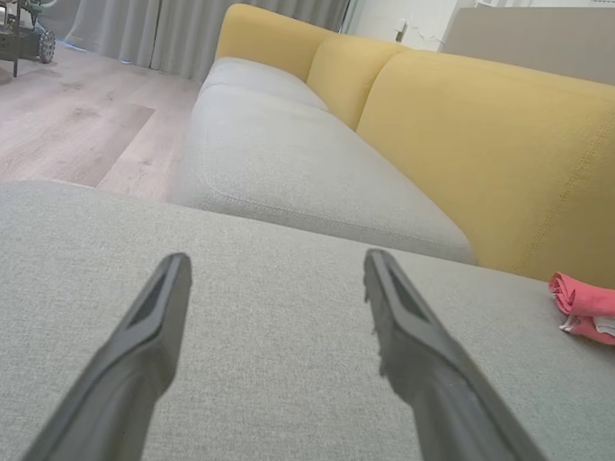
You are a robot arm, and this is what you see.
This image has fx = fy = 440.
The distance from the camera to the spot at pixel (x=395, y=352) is 0.08 m.
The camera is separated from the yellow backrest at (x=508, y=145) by 0.91 m.
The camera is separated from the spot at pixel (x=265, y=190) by 0.75 m.
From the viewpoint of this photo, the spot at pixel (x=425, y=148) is 1.22 m away.
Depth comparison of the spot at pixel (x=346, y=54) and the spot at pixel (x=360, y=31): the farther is the spot at pixel (x=360, y=31).
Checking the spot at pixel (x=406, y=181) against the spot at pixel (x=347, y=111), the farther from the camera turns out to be the spot at pixel (x=347, y=111).
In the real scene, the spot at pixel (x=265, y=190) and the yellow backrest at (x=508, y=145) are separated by 0.52 m, point to point.
